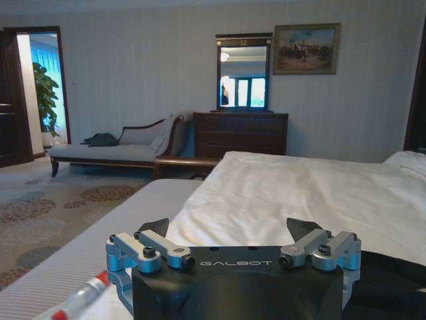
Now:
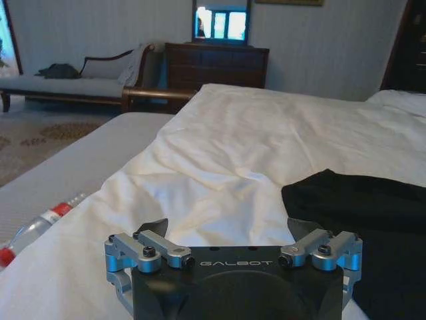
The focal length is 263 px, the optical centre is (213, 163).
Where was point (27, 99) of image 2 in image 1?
[72, 164]
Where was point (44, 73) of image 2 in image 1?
[89, 142]
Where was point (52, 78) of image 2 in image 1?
[95, 146]
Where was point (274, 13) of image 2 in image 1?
[291, 81]
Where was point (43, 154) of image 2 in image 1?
[83, 216]
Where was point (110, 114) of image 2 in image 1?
[143, 178]
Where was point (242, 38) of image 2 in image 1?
[263, 104]
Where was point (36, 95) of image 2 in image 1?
[80, 161]
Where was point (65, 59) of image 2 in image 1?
[106, 128]
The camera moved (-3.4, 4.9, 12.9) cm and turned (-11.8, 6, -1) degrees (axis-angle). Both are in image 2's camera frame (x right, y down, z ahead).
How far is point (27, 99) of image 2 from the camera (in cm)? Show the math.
Match in image 1: (72, 164)
Lens distortion: small
With the camera's turn undone = (72, 164) rotated by (11.8, -6, 1) degrees = (31, 104)
Shift in y = 104 − 99 = 5 px, too small to triangulate
Estimated depth ≈ 358.4 cm
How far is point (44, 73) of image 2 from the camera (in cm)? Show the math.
Match in image 1: (89, 142)
Lens distortion: small
With the camera's turn undone = (89, 142) rotated by (11.8, -6, 1) degrees = (48, 80)
Shift in y = 80 − 73 = 7 px, too small to triangulate
Estimated depth ≈ 318.3 cm
